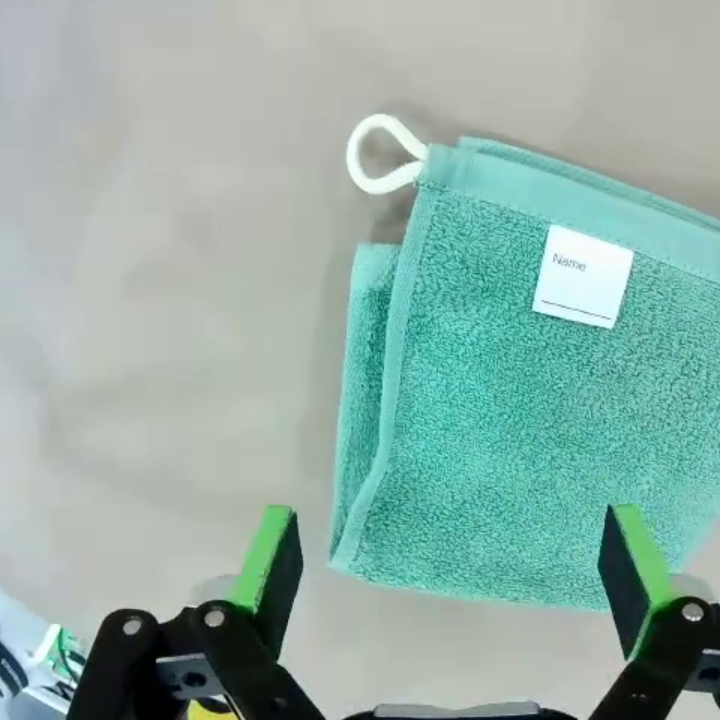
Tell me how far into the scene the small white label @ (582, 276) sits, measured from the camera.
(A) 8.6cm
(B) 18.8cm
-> (B) 18.8cm
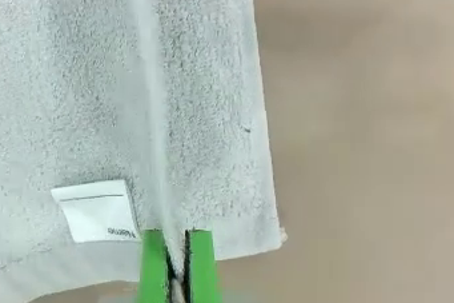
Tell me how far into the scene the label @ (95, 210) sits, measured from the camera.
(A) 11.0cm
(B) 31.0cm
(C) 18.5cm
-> (C) 18.5cm
